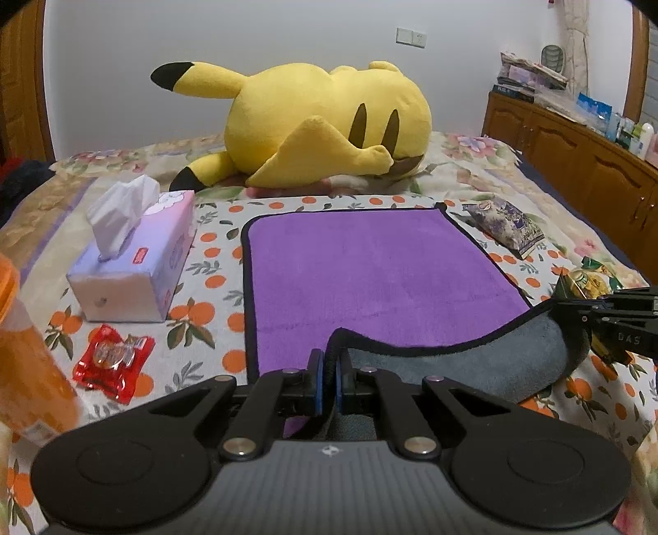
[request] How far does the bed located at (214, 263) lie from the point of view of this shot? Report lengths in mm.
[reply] Maybe 308 mm.
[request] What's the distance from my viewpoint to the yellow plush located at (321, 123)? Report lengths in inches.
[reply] 15 in from the camera.
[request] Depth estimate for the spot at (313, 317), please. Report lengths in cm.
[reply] Somewhere near 26 cm.
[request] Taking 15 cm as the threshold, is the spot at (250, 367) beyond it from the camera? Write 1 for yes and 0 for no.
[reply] 1
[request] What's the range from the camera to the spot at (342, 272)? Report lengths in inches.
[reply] That's 12 in.
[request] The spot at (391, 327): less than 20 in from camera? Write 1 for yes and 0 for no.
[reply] 1
